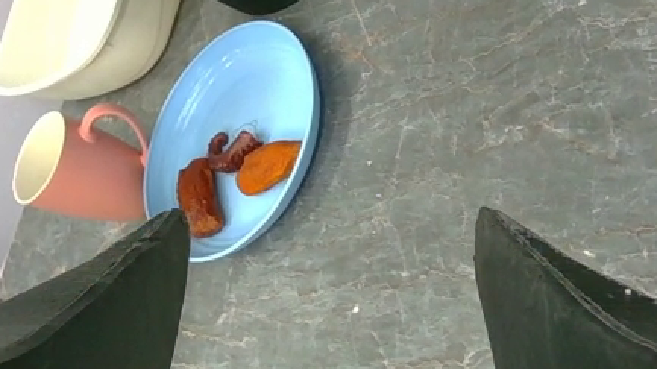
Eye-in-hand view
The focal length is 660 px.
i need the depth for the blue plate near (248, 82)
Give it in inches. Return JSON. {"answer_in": 21.7}
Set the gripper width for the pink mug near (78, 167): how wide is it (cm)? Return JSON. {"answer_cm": 10.9}
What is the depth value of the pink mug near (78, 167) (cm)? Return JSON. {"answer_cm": 53.3}
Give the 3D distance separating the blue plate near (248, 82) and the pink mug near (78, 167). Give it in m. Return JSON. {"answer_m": 0.155}
